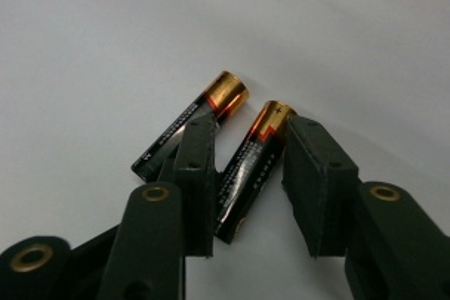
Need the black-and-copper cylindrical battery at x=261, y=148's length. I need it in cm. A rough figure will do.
5

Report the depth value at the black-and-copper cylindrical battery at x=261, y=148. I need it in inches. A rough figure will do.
4

